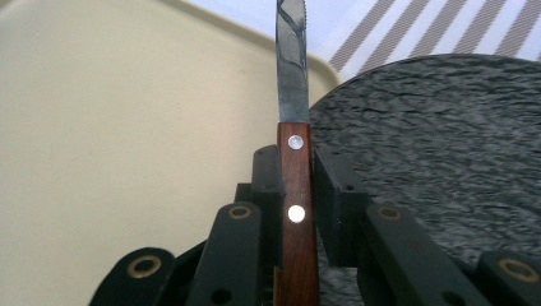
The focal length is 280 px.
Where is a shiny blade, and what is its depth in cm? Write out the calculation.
Location: (290, 60)
Opposite edges: (278, 61), (306, 60)
Apparent size = √((306 − 278)² + (61 − 60)²) = 28 px
Real size ≈ 1.1 cm
Distance from the camera = focal length × real size ÷ apparent size = 280 × 1.1 ÷ 28 = 11.0 cm
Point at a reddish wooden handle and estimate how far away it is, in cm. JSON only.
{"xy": [295, 276], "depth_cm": 8.0}
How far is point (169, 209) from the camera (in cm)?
17.8
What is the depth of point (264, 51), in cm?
21.3
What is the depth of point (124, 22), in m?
0.26
